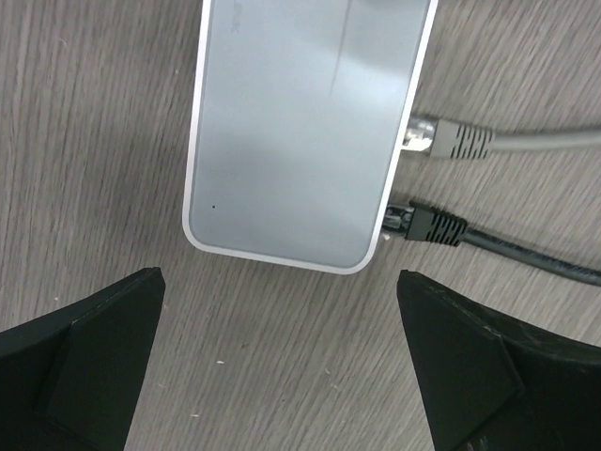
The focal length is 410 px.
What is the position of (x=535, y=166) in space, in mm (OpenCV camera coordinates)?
(91, -23, 159)

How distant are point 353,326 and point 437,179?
0.072 m

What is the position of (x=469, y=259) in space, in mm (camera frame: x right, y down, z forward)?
(70, 14, 171)

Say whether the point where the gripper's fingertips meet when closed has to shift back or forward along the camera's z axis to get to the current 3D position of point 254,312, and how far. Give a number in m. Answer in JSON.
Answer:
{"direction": "forward", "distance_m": 0.029}

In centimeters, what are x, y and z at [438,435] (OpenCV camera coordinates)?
(3.8, 5.8, 11.3)

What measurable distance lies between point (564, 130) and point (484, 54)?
43 mm

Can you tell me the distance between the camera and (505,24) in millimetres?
143

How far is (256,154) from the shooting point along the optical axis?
5.25 inches

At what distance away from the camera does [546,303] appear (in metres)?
0.178

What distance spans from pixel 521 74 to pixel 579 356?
0.375ft

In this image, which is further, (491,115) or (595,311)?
(595,311)

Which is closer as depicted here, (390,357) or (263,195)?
(263,195)

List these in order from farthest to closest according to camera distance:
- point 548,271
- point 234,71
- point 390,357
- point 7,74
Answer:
point 390,357 → point 548,271 → point 7,74 → point 234,71

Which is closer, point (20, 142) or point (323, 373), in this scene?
point (20, 142)

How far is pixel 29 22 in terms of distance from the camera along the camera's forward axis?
0.140 meters

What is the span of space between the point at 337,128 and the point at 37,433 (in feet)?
0.359

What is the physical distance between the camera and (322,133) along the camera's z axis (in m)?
0.131

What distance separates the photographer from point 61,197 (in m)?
0.161

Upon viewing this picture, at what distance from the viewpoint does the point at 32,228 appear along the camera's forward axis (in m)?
0.165

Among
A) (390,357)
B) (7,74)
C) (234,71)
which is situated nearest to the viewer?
(234,71)

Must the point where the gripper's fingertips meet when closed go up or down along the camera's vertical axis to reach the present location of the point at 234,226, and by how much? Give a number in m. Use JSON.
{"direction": "up", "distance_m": 0.018}

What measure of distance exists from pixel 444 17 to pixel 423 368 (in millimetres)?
118

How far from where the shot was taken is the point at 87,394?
9.1 centimetres

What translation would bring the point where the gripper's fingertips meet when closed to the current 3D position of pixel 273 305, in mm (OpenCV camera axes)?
(-3, 16, 28)

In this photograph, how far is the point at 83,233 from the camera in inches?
6.52

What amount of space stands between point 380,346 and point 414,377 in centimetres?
2.4

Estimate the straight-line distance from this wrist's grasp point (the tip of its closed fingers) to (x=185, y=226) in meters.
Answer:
0.038
